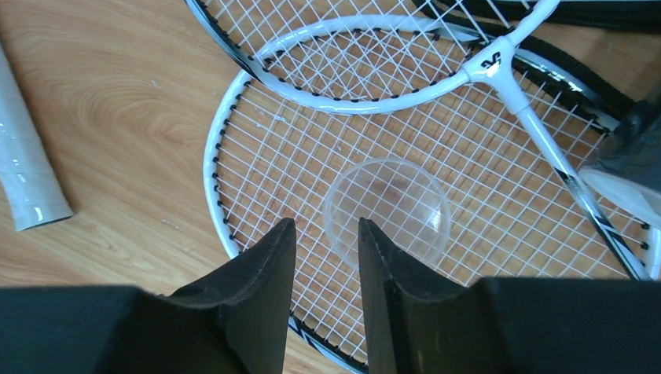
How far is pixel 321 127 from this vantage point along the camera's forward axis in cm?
18.8

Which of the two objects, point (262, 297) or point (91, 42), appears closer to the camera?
point (262, 297)

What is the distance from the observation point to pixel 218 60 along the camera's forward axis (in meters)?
0.192

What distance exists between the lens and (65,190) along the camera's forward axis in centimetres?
22.7

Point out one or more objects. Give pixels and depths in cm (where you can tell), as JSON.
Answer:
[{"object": "clear round cap", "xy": [388, 206]}, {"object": "white racquet handle", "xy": [21, 171], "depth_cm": 20.3}]

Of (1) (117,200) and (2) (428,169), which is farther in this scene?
(1) (117,200)

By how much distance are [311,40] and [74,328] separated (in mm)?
173

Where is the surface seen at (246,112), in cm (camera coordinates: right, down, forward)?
(-4.8, -4.3, 19.3)

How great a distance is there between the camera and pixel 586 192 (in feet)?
0.493

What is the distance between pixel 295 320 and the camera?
0.692 feet

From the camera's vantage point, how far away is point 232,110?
0.635 feet

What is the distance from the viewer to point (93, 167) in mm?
220

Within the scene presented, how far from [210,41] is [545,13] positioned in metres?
0.166

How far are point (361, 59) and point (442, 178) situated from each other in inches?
3.02

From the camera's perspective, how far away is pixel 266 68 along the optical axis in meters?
0.177

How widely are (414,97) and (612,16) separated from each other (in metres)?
0.092

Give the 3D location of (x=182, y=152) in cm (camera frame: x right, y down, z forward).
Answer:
(-9.2, -2.1, 20.7)

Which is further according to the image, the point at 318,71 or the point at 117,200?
the point at 117,200
